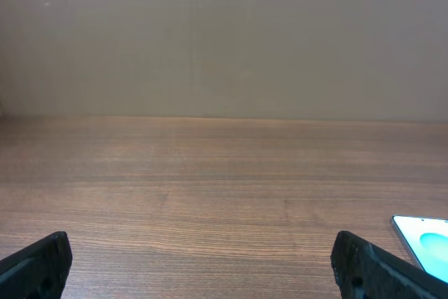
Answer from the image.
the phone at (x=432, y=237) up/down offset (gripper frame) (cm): down by 15.5
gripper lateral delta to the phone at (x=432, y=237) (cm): right by 26.7
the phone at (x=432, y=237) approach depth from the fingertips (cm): 16.4
